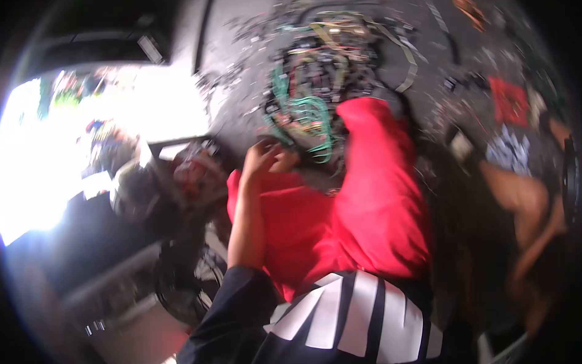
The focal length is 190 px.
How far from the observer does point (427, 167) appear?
620 millimetres

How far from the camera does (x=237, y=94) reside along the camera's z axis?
0.945 metres

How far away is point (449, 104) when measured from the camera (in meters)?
0.514

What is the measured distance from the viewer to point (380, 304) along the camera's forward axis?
0.197m

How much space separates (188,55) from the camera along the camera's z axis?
1446 millimetres

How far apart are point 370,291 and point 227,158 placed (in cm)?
104.6

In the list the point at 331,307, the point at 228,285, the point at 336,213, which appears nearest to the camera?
the point at 331,307

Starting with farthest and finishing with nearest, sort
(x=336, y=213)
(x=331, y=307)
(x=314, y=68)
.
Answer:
(x=314, y=68), (x=336, y=213), (x=331, y=307)

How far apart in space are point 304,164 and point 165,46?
2.563 meters

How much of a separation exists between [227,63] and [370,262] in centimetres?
167.4

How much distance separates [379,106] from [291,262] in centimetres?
38.4

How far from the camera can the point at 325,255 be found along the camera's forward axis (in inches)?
14.56

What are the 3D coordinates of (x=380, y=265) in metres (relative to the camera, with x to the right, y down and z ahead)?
(0.155, 0.145, 0.280)

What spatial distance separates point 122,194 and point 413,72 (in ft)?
4.264

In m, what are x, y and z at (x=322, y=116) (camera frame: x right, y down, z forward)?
(0.132, -0.273, 0.749)

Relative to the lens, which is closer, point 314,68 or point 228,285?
point 228,285

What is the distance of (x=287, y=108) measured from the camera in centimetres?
82.8

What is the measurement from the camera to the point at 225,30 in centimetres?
119.0

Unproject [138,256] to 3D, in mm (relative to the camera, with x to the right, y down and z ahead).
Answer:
(-894, 440, 783)

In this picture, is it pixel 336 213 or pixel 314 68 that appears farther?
pixel 314 68

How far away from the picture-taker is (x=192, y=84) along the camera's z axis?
5.247 feet

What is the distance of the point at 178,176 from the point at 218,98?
3.584 feet

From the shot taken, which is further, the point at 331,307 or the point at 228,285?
the point at 228,285
